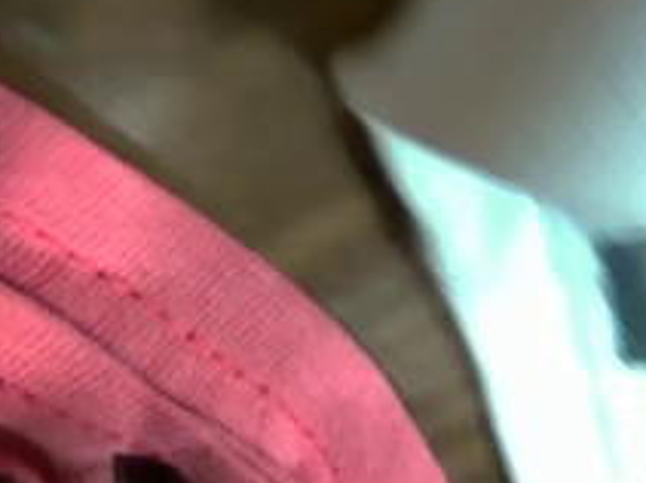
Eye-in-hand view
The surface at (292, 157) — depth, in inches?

3.2 in

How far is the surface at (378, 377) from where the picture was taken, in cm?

9.8 cm

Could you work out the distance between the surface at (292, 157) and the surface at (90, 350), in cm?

2.5 cm

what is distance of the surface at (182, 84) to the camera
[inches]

2.9 in

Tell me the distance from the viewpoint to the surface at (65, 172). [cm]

7.8 cm

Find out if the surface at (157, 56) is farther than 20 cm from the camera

nope

